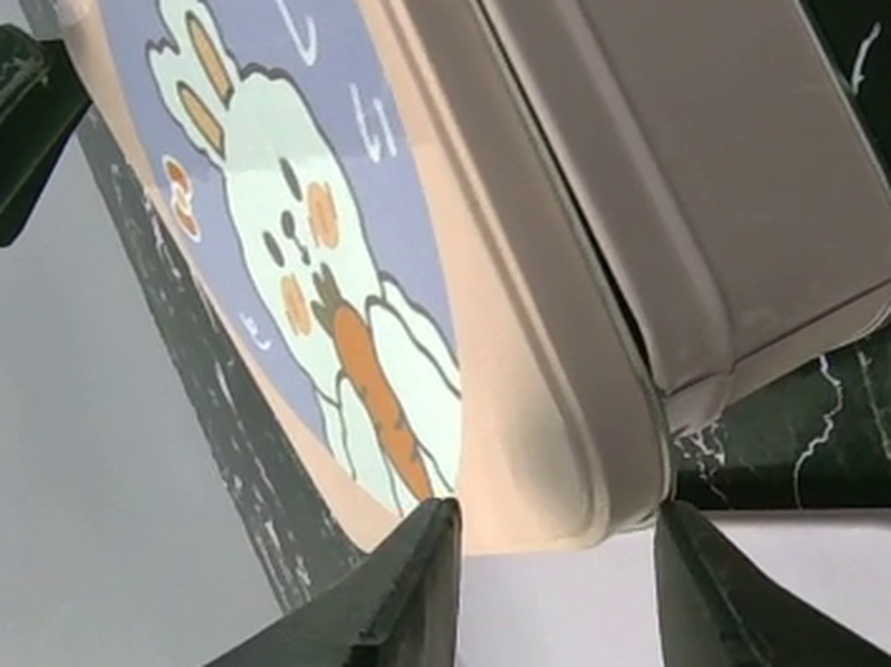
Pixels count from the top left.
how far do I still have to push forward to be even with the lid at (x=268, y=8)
approximately 8 cm
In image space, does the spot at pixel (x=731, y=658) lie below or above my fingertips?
below
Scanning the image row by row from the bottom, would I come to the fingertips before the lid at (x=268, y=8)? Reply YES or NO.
YES
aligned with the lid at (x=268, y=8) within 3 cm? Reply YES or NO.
NO
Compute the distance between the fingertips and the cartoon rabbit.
approximately 7 cm
